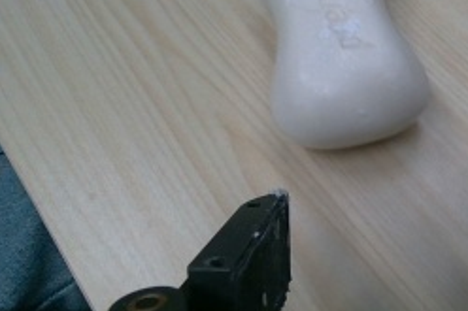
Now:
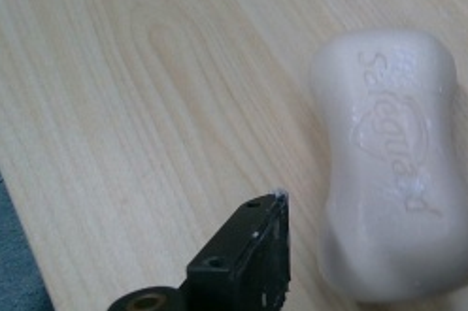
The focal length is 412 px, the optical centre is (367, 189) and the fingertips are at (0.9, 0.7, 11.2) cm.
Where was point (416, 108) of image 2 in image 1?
out of view
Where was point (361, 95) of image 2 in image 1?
out of view
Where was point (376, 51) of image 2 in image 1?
out of view
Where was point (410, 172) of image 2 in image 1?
[343, 18]
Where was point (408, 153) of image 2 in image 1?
[340, 4]
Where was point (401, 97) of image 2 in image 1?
out of view
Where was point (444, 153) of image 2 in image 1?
[373, 2]
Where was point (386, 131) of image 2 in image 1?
out of view
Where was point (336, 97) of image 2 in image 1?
out of view
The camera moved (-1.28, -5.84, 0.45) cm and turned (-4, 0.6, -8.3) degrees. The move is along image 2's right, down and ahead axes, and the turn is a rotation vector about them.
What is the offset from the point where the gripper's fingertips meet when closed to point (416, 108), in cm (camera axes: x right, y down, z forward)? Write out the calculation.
Match in image 1: out of view, so can't triangulate
Depth ≈ 12.7 cm
Right of the camera = (x - centre x) × depth / focal length = (416 - 367) × 12.7 / 412 = 1.5 cm
Down from the camera = (y - centre y) × depth / focal length = (108 - 189) × 12.7 / 412 = -2.5 cm
Offset = (right, down, depth) - fingertips = (1.5, -2.5, 12.7) - (0.9, 0.7, 11.2) = (0.6, -3.2, 1.5) cm
Between the fingers? no
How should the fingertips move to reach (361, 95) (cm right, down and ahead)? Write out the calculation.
Match in image 1: out of view, so can't triangulate
Depth ≈ 12.8 cm
Right of the camera = (x - centre x) × depth / focal length = (361 - 367) × 12.8 / 412 = -0.2 cm
Down from the camera = (y - centre y) × depth / focal length = (95 - 189) × 12.8 / 412 = -2.9 cm
Offset = (right, down, depth) - fingertips = (-0.2, -2.9, 12.8) - (0.9, 0.7, 11.2) = (-1.1, -3.6, 1.6) cm
Between the fingers? no
